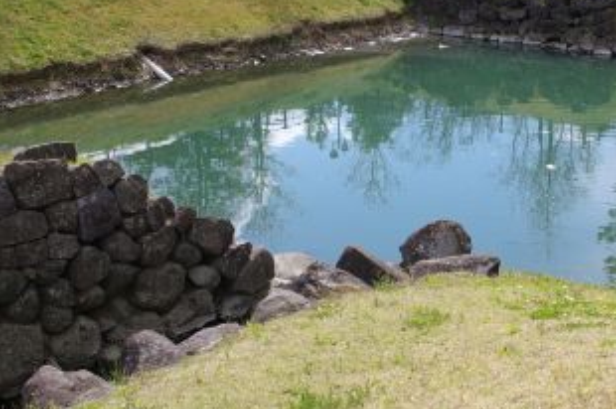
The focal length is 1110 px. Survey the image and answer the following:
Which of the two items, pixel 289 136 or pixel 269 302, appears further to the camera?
pixel 289 136

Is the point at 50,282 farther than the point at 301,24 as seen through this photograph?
No

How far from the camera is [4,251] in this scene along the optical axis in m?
12.6

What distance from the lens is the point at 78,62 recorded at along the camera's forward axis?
29296 millimetres

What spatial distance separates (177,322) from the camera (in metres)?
14.3

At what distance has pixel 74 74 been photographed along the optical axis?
95.4 feet

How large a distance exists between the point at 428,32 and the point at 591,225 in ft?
74.4

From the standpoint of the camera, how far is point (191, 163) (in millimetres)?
23496

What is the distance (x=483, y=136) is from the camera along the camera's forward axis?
27.2m

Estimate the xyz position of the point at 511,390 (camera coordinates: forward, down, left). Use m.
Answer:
(9.00, 1.50, -1.65)

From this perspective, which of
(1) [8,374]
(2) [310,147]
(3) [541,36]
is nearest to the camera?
(1) [8,374]

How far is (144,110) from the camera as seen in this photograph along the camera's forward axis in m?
27.7

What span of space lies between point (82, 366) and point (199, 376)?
2.93 meters

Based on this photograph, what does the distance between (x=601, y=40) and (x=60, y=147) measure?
28.2 metres

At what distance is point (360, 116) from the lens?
95.1 feet

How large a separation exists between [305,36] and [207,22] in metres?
3.80

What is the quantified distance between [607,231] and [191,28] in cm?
1766

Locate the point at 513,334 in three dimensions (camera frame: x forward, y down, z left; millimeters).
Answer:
(10990, 1284, -2033)

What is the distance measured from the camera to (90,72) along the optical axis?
2945 cm

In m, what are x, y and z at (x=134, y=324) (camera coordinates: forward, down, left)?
(13.97, 1.50, 2.17)

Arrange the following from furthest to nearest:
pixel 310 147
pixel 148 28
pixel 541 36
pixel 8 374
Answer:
pixel 541 36
pixel 148 28
pixel 310 147
pixel 8 374

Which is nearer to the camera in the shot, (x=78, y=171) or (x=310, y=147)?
(x=78, y=171)

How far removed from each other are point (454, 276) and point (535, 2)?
88.7 ft
